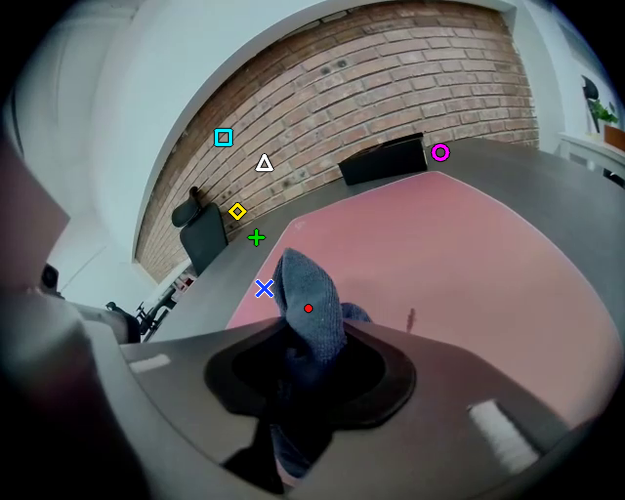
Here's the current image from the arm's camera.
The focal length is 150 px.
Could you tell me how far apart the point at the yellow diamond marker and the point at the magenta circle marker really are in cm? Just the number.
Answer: 101.3
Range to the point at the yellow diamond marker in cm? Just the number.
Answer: 83.3
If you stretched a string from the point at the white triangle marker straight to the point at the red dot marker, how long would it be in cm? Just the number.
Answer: 74.8
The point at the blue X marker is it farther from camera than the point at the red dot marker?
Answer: yes
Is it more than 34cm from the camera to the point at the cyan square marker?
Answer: yes
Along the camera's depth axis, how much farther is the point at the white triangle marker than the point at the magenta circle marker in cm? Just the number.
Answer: 28.9
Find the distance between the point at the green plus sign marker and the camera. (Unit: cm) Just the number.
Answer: 48.6
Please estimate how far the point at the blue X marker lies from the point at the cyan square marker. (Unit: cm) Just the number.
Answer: 81.7
